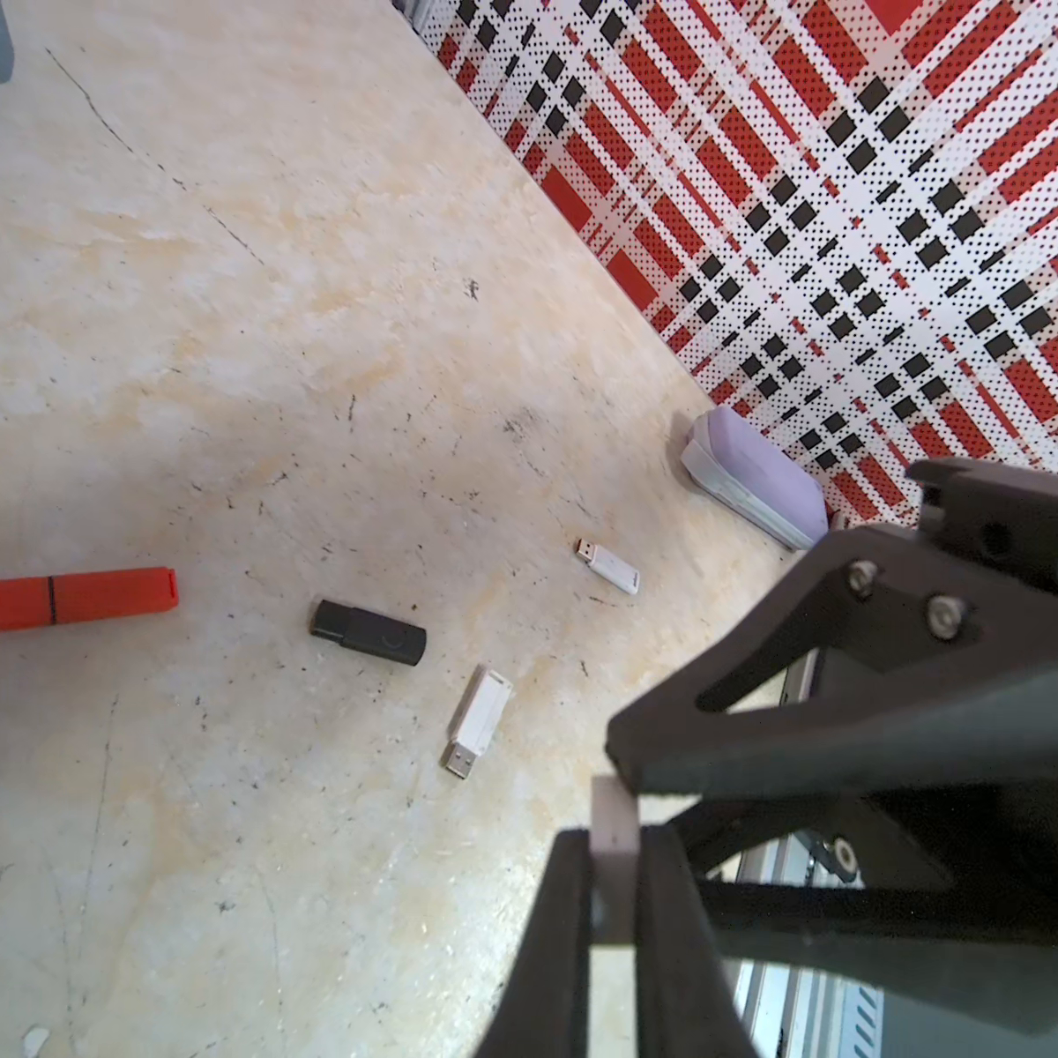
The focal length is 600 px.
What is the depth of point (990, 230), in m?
0.552
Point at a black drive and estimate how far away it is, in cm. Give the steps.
Location: (368, 630)
Edge pixels: (311, 616), (425, 648)
Size in the image = sqrt((425 - 311)^2 + (648 - 616)^2) = 118 px
Actual size ≈ 5.5 cm
Depth = focal length * actual size / size in the image = 600 * 5.5 / 118 = 28.0 cm
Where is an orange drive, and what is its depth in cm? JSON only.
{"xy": [80, 597], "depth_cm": 22.8}
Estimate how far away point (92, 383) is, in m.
0.269
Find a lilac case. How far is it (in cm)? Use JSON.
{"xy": [753, 490], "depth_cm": 55.1}
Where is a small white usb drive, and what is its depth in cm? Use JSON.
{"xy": [613, 801], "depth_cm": 9.7}
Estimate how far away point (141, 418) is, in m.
0.276
